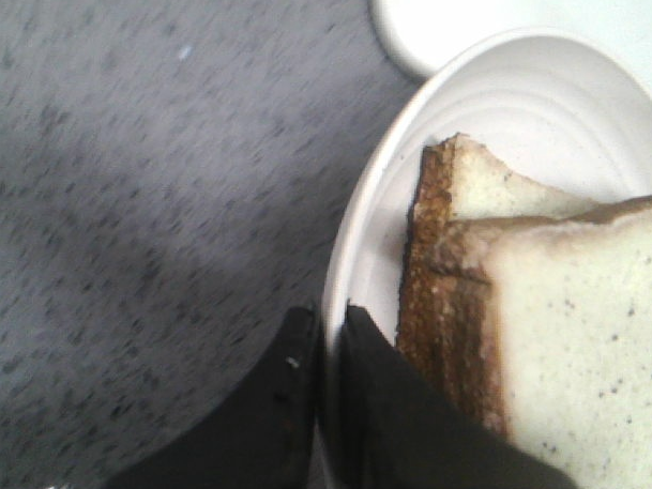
the point at 162,97 observed depth:
178 mm.
camera-nearest of the point at 316,196 and the point at 117,189:
The point at 117,189.
the point at 524,244 vs the point at 463,105 closest:
The point at 524,244.
the point at 125,425 z-depth:
162 mm.
camera-to-point at 438,226 distance:
149 mm.
real distance the point at 438,226 to the point at 117,189:
101 mm.
